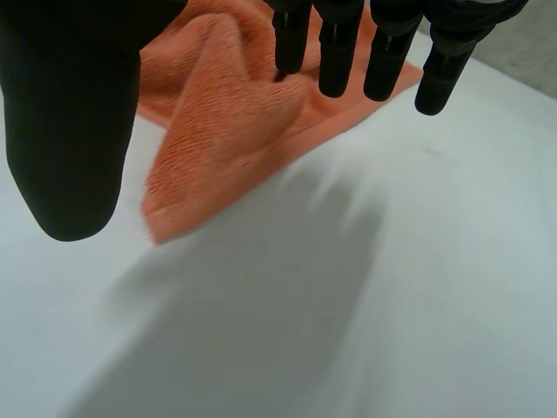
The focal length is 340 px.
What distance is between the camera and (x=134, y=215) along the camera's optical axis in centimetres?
17.5

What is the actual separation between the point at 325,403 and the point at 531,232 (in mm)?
227

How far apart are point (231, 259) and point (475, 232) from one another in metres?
0.18

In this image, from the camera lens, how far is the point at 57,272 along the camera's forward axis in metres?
0.15

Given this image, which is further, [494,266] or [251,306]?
[494,266]

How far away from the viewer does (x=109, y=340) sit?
136mm

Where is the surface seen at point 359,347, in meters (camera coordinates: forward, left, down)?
(0.163, -0.040, 0.067)

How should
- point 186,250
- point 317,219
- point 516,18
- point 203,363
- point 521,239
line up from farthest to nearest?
point 516,18 > point 521,239 > point 317,219 > point 186,250 > point 203,363

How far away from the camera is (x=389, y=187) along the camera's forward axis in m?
0.25

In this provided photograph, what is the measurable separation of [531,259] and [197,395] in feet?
0.80

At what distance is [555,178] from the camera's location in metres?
0.35

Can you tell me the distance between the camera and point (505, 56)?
22.29 inches

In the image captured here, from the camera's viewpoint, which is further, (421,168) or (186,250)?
(421,168)

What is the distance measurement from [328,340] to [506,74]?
24.66 inches

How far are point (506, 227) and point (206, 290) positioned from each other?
0.23 meters

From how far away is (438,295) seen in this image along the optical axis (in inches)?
7.74

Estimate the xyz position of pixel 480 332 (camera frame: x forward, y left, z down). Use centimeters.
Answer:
(18.9, -11.4, 7.0)

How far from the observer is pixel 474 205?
0.27m

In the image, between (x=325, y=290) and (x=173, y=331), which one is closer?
(x=173, y=331)

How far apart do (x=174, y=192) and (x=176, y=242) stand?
0.086ft

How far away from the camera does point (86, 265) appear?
0.15 metres

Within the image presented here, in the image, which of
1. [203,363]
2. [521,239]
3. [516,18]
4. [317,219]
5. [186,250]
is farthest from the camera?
[516,18]

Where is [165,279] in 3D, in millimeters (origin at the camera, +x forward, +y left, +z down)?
(158, 51, 34)
